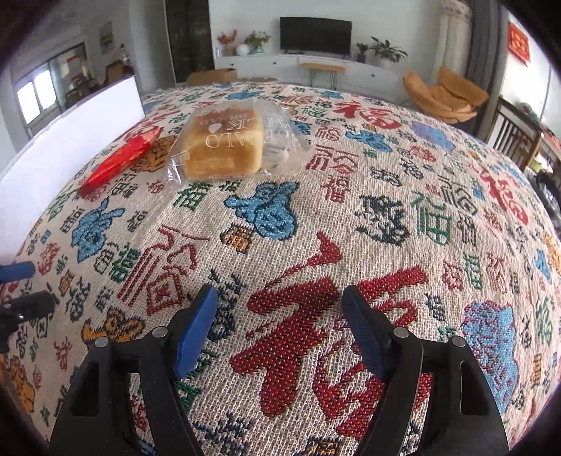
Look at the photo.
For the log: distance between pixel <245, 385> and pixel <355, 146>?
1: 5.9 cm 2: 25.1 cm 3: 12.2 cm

2

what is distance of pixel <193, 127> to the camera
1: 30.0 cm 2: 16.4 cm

2

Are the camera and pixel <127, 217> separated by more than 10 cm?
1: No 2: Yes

2

